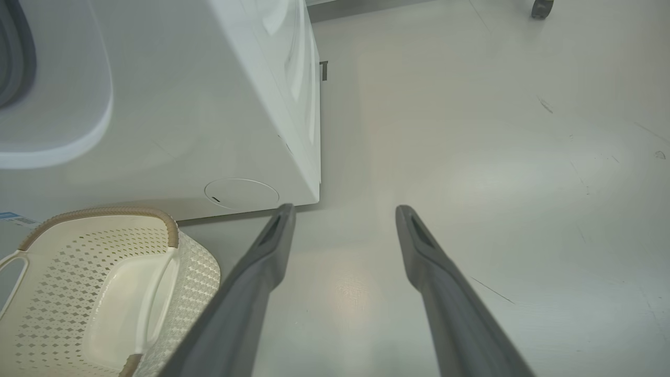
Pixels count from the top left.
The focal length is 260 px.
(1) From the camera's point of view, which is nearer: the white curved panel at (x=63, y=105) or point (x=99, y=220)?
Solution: the white curved panel at (x=63, y=105)
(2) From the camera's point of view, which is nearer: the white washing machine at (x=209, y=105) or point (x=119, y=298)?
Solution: the white washing machine at (x=209, y=105)
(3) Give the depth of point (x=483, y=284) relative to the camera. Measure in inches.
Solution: 13 in
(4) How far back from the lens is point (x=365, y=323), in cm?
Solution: 34 cm
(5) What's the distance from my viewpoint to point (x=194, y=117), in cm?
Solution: 24 cm
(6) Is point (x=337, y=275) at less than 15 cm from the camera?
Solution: no
